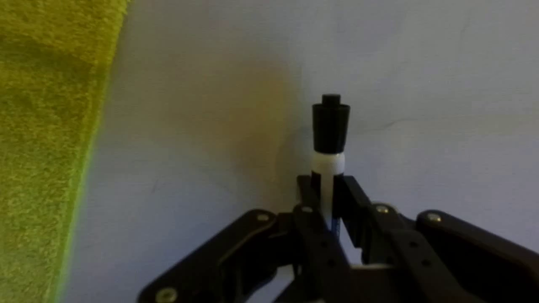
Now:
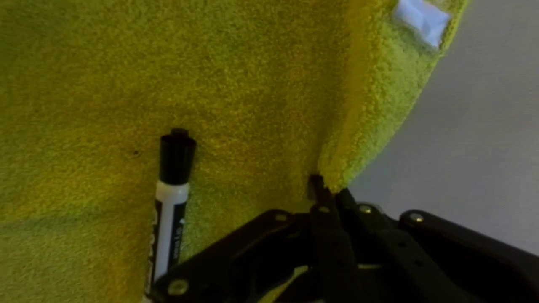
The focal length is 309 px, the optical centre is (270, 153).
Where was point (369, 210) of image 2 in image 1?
on the gripper
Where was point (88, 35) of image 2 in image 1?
out of view
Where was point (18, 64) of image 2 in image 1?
out of view
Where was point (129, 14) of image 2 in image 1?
out of view
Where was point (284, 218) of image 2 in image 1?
on the gripper
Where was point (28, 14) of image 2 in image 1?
out of view
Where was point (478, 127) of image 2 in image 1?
[234, 34]
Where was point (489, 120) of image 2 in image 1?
[246, 29]
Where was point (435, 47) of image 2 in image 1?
out of view
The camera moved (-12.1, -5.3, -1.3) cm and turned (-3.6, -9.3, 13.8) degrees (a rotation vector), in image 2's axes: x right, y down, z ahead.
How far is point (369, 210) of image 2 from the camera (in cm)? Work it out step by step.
Same point in image 1: it moves with the camera, so can't triangulate
Depth by eye ≈ 12.6 cm
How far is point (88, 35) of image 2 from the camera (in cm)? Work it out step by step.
Same point in image 1: out of view, so can't triangulate
Depth by eye ≈ 15.4 cm
